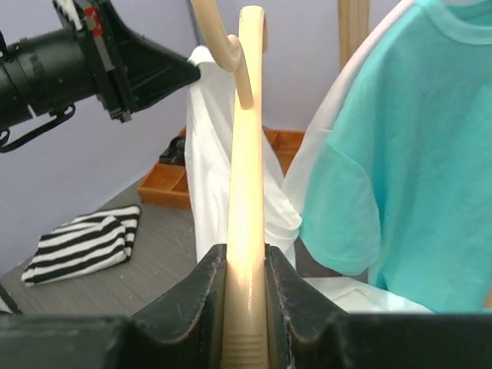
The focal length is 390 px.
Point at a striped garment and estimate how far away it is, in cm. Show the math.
Pixel: (80, 247)
Edges: (31, 258), (136, 231)
Size in the image = √((136 - 31)² + (258 - 231)²) = 108 px
Actual size ≈ 22.2 cm
Depth = focal length · actual size / size in the image = 390 · 22.2 / 108 = 80.2 cm
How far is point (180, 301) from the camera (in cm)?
8.9
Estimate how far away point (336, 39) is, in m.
0.768
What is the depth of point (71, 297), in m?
0.734
